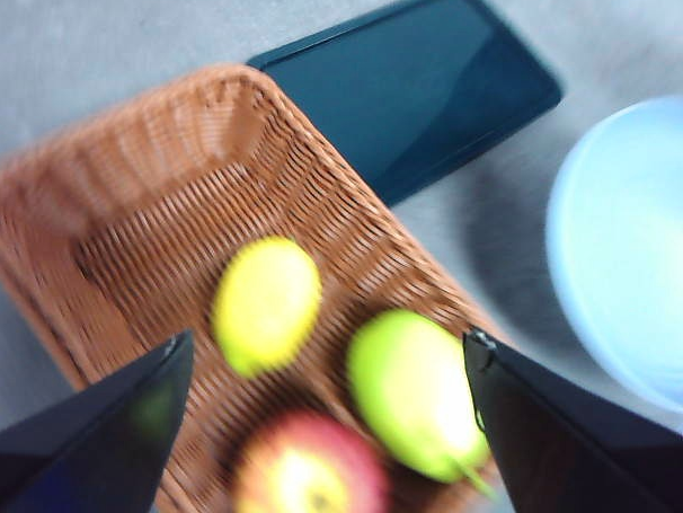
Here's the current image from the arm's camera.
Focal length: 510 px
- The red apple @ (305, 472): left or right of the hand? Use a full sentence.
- Relative to my fingers, the red apple @ (305, 472) is on my left.
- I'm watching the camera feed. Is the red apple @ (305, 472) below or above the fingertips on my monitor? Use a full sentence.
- The red apple @ (305, 472) appears below the fingertips in the 2D image.
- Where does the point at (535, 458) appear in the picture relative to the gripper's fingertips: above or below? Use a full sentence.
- In the picture, the point at (535, 458) is below the gripper's fingertips.
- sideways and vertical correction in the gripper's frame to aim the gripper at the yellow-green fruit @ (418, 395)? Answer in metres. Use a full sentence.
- To center the yellow-green fruit @ (418, 395) on the tool axis, the gripper moves 0.045 metres to the right and 0.093 metres down.
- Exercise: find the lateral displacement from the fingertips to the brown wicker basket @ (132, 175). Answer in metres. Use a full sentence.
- The sideways correction needed to align the end effector with the brown wicker basket @ (132, 175) is 0.131 metres to the left.
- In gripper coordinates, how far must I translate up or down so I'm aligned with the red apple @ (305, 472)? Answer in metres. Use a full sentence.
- In the gripper frame, the vertical correction needed to align with the red apple @ (305, 472) is 0.113 metres down.
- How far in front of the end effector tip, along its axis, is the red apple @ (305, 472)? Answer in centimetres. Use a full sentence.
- Ignoring sideways offset, the red apple @ (305, 472) is ahead of the fingertips along the approach axis by 7.3 centimetres.
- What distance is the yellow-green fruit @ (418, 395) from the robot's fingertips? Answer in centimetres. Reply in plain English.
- Straight-line range from the fingertips to the yellow-green fruit @ (418, 395): 14.6 centimetres.
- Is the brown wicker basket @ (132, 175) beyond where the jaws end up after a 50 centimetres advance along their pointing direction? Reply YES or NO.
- NO.
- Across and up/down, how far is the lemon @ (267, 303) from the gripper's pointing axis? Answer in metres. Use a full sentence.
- To center the lemon @ (267, 303) on the tool axis, the gripper moves 0.035 metres to the left and 0.060 metres down.
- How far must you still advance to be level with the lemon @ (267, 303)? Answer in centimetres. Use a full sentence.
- Depth-wise, along the approach, the lemon @ (267, 303) lies in front of the fingers by 14.0 centimetres.
